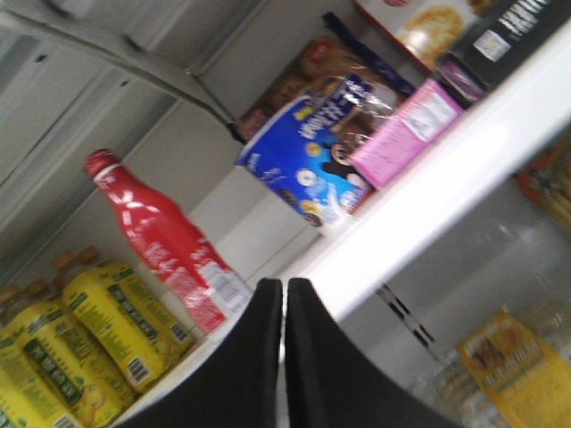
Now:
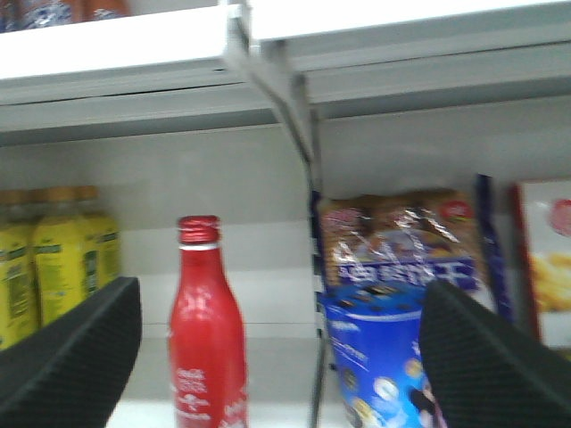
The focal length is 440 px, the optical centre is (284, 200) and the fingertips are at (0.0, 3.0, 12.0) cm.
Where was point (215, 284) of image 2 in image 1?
[131, 186]
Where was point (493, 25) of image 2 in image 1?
out of view
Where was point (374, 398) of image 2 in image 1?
[305, 190]
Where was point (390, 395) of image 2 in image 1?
[313, 179]
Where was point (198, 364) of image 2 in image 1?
[151, 239]
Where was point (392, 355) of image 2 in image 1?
[293, 151]
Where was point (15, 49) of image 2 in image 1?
out of view
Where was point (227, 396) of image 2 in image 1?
[187, 247]
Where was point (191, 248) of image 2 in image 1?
[100, 176]
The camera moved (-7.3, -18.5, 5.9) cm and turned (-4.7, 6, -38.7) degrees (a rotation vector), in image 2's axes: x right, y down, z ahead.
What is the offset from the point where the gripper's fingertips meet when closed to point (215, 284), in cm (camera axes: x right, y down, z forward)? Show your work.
Same point in image 1: (131, 186)
Lens distortion: small
Without the rotation = (131, 186) rotated by (4.7, -6, 38.7) degrees = (136, 38)
Disparity in y = 38 - 284 = -246 px
Pixels from centre = 38 - 200 = -162 px
Depth = (focal length * move down - pixels from centre * move ahead) / disparity = (440 * (-18.5) - (-162) * 5.9) / (-246) = (-8140 - (-955.8)) / (-246) = -7184.2 / (-246) = 29.2 cm
Right of the camera = (x - centre x) * depth / focal length = (215 - 284) * 29.2 / 440 = -4.6 cm
Down from the camera = (y - centre y) * depth / focal length = (284 - 200) * 29.2 / 440 = 5.6 cm
From the fingertips = (right, down, depth) - fingertips = (-4.6, 5.6, 29.2) - (0.0, 3.0, 12.0) = (-4.6, 2.6, 17.2) cm
Between the fingers? no
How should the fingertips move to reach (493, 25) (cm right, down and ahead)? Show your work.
Same point in image 1: out of view, so can't triangulate
Depth ~ 24.8 cm
Right of the camera = (x - centre x) * depth / focal length = (493 - 284) * 24.8 / 440 = 11.8 cm
Down from the camera = (y - centre y) * depth / focal length = (25 - 200) * 24.8 / 440 = -9.9 cm
From the fingertips = (right, down, depth) - fingertips = (11.8, -9.9, 24.8) - (0.0, 3.0, 12.0) = (11.8, -12.9, 12.8) cm
Between the fingers? no
